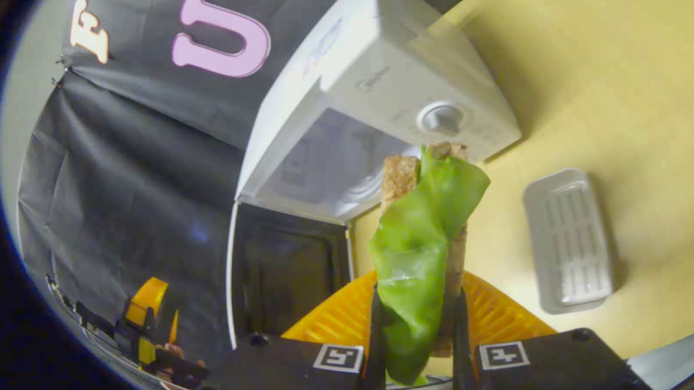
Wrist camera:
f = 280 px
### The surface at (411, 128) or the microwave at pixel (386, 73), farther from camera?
the surface at (411, 128)

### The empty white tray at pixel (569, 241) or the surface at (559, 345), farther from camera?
the empty white tray at pixel (569, 241)

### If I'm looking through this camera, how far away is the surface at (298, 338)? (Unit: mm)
88 mm

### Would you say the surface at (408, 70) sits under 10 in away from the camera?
yes

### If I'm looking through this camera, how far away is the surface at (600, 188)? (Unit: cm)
20.0 cm

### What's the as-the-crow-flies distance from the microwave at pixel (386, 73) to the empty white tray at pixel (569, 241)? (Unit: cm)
26.3 cm

